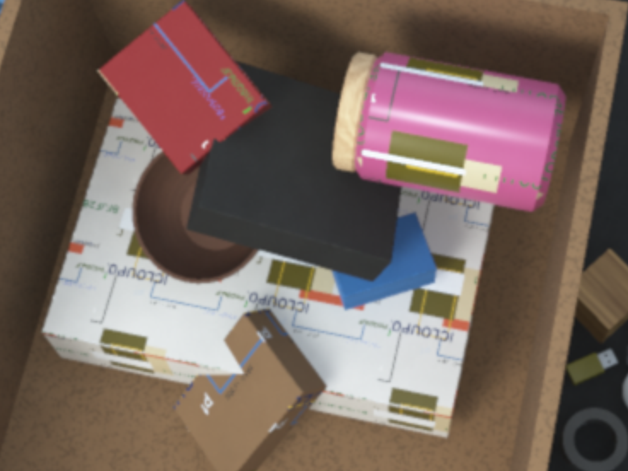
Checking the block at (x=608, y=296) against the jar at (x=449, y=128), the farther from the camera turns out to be the block.
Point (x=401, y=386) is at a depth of 92.8 cm.
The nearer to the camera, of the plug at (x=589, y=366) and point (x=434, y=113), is point (x=434, y=113).
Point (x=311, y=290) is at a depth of 95.9 cm.
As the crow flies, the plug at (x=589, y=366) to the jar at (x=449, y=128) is 26.2 cm.
